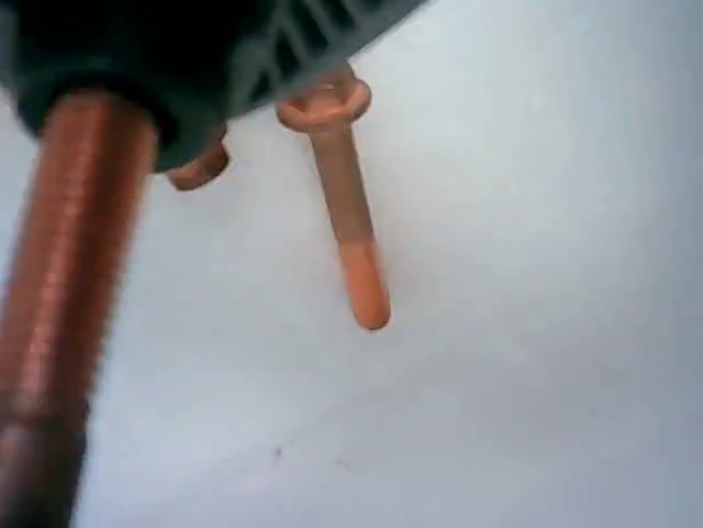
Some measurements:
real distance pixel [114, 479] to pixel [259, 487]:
6.3cm
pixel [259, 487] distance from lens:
21.3cm
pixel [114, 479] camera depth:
21.5cm
